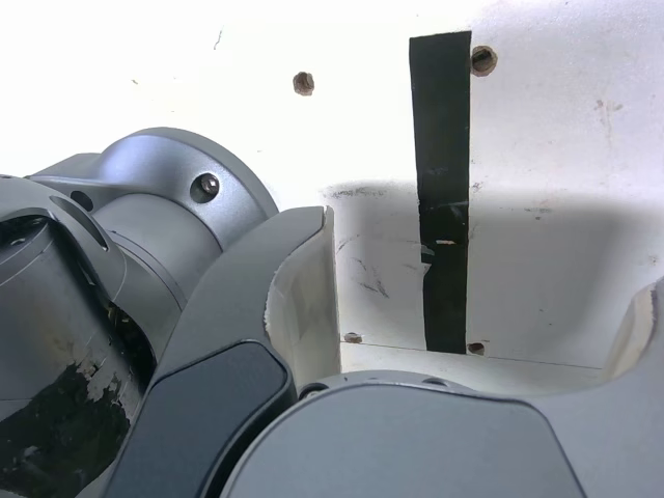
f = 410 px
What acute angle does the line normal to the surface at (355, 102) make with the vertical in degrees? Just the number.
0
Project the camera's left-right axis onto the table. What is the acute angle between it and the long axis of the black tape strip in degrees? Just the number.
80
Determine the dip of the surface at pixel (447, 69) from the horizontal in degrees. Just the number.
1
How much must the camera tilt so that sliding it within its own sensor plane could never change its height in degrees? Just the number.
38
